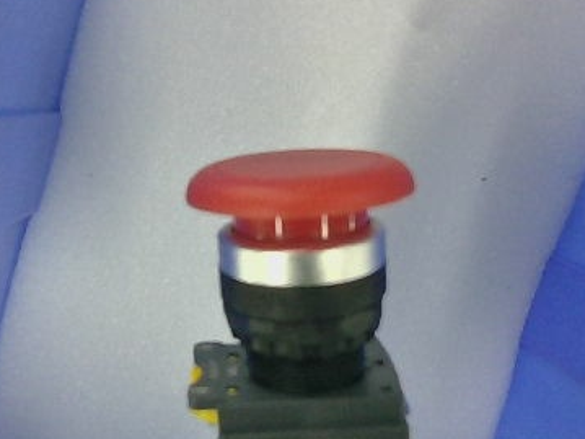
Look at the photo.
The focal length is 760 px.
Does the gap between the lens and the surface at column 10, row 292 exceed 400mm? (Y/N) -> N
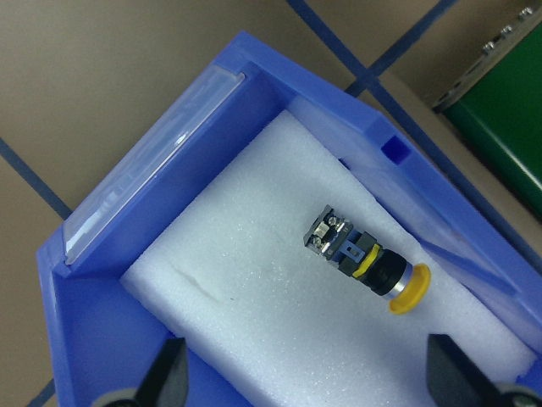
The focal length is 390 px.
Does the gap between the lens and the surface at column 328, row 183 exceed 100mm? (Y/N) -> Y
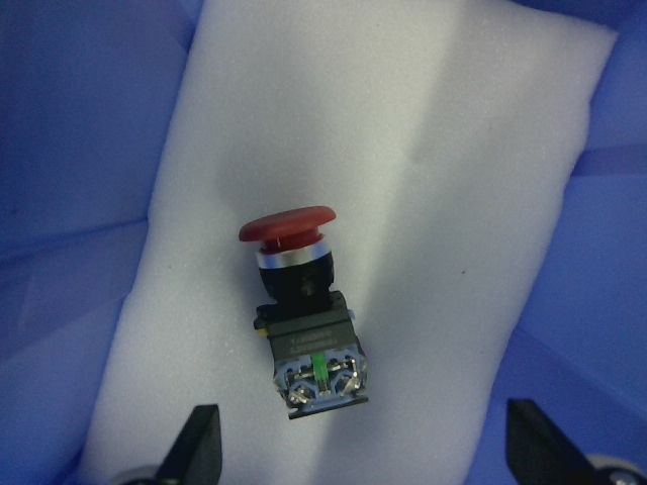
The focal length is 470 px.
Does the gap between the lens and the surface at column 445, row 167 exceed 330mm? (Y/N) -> N
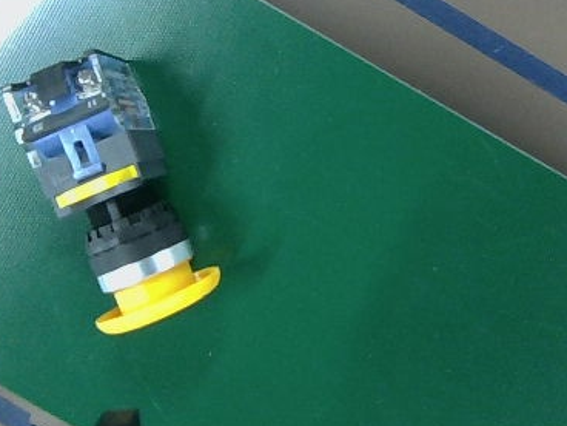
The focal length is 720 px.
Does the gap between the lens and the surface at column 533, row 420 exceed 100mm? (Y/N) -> Y
